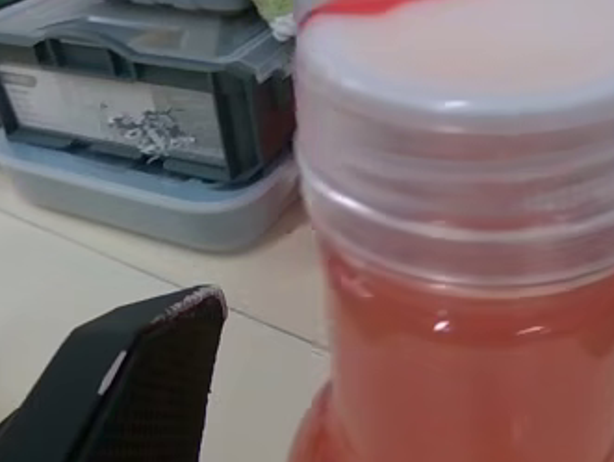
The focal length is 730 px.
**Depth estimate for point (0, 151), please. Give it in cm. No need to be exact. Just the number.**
41

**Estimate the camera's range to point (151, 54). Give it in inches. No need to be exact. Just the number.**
14

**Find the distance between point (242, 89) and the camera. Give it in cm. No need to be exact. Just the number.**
34

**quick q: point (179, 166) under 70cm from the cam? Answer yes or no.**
Yes.

